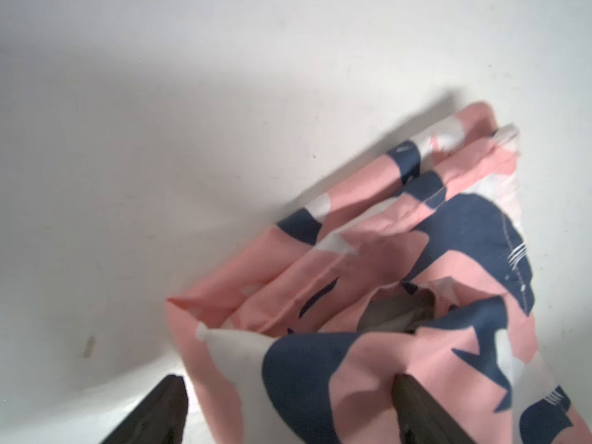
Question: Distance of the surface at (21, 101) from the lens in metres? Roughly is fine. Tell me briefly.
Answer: The surface at (21, 101) sits about 0.08 metres away.

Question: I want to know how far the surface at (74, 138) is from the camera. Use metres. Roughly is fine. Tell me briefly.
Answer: 0.09 metres, roughly.

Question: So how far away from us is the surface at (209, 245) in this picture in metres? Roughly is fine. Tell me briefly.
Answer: Looks like 0.11 metres.

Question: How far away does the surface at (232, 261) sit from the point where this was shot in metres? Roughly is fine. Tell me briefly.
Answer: Somewhere near 0.11 metres.

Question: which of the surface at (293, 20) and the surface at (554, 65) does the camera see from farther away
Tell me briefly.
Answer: The surface at (554, 65) sits farther back.

